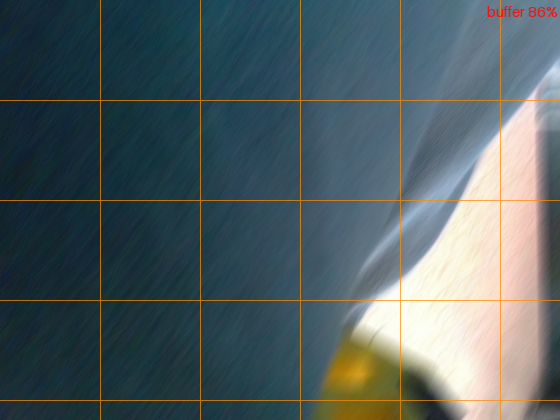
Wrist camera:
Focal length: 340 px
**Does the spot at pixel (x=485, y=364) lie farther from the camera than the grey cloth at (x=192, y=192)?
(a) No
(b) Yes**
b

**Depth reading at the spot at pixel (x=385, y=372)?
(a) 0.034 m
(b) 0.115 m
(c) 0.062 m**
c

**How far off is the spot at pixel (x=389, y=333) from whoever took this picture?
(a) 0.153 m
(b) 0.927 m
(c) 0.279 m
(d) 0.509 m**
a

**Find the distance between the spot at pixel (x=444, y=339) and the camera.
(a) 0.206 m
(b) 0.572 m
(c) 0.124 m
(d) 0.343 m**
a

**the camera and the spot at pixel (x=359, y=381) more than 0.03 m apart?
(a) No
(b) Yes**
b

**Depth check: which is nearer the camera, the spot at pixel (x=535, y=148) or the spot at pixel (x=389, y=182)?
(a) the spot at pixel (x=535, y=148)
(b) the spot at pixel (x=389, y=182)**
b

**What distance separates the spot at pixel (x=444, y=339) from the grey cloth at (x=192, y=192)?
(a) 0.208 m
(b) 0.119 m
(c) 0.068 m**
a

